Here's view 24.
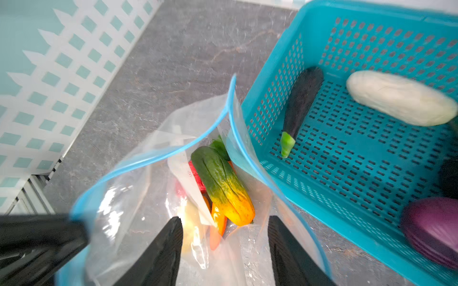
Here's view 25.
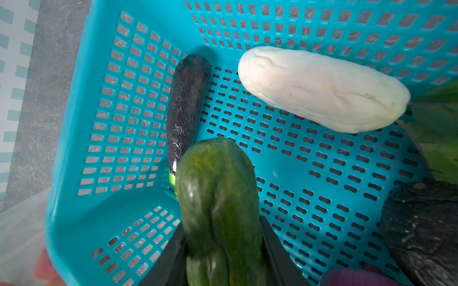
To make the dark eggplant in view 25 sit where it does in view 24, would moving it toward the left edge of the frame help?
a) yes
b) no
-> b
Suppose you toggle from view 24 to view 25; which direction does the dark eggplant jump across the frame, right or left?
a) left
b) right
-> a
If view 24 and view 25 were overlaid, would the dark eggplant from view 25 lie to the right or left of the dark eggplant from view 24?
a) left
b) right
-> a
